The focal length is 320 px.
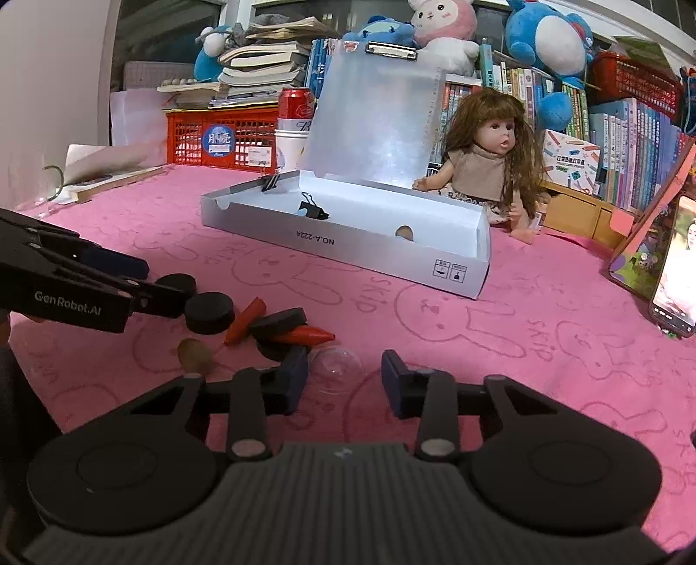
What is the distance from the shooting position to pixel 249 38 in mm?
608

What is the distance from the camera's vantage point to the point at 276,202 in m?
0.443

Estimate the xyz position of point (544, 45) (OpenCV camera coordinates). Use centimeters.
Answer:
(39.4, -45.5, 42.2)

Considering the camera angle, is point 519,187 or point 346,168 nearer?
point 519,187

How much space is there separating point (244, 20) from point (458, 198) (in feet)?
2.912

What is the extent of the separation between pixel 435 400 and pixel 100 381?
17.4cm

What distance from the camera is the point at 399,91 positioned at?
52.9 centimetres

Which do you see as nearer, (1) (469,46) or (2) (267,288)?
(2) (267,288)

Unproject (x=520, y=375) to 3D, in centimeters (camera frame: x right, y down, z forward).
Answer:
(11.5, 6.4, 18.2)

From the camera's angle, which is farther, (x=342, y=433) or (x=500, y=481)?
(x=342, y=433)

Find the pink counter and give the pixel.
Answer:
(522, 330)

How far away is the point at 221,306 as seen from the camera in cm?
19.9

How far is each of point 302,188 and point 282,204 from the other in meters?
0.104

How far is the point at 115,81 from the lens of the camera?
0.533m

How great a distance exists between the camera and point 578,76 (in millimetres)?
464

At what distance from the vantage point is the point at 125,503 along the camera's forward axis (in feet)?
0.111

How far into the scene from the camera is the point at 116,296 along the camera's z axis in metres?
0.123

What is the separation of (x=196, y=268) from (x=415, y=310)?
0.185 meters

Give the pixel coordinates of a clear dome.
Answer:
(337,370)

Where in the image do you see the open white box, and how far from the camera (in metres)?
(348,244), 0.284 metres
